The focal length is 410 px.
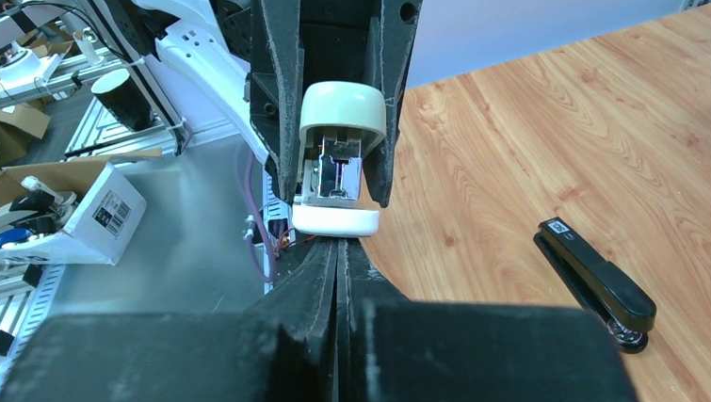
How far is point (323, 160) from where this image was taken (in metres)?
0.134

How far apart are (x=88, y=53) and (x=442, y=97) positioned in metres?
0.975

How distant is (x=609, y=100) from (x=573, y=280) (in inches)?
13.24

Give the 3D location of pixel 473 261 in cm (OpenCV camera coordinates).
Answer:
(14.3, 7.3, 50.0)

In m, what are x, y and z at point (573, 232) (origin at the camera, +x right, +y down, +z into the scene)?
(0.239, 0.034, 0.454)

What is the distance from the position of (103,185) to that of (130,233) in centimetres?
9.3

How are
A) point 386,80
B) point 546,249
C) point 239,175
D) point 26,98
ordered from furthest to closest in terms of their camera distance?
point 26,98, point 239,175, point 546,249, point 386,80

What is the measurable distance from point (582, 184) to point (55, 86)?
1.270 m

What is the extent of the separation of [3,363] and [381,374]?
727 millimetres

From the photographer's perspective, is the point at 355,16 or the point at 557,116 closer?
the point at 355,16

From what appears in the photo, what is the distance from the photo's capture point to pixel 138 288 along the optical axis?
57.1 cm

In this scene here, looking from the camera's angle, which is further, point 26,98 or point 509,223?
point 26,98

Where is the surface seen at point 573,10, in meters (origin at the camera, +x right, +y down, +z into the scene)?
(0.400, -0.351, 0.750)

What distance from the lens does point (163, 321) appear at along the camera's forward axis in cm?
3.3

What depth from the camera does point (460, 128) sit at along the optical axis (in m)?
0.658

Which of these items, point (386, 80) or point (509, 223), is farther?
point (509, 223)

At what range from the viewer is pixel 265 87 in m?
0.188

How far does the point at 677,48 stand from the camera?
0.676 m

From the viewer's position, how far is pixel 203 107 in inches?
30.10

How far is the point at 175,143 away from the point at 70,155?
284 mm

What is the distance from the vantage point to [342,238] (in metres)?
0.130

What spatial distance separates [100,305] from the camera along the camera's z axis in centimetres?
56.5

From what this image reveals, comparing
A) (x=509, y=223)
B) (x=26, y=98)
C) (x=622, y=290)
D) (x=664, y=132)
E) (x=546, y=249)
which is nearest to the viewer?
(x=622, y=290)
